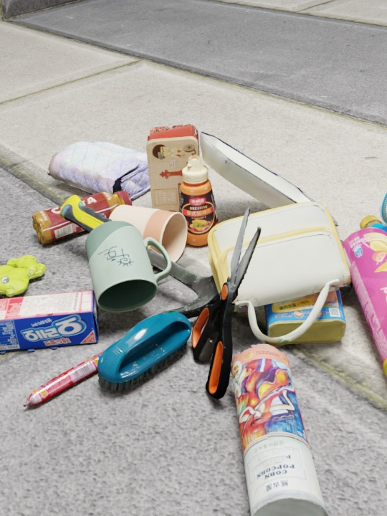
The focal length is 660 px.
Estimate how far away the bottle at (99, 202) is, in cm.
115.3
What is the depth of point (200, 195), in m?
1.023
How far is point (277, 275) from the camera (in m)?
0.790
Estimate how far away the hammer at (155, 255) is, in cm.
97.8
